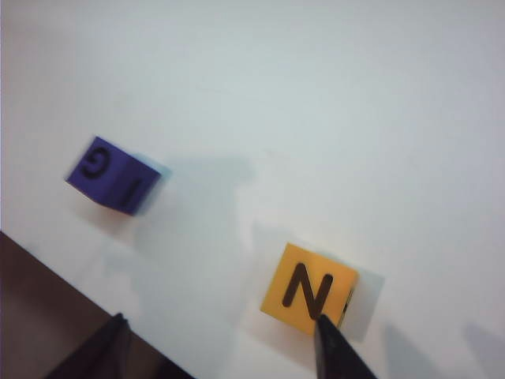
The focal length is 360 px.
Question: Distance the end effector must still advance to draw even with the yellow block @ column 309, row 289?
Answer: 10.7 cm

Question: Left or right: where is the yellow block @ column 309, row 289 relative to the jaws?
Answer: right

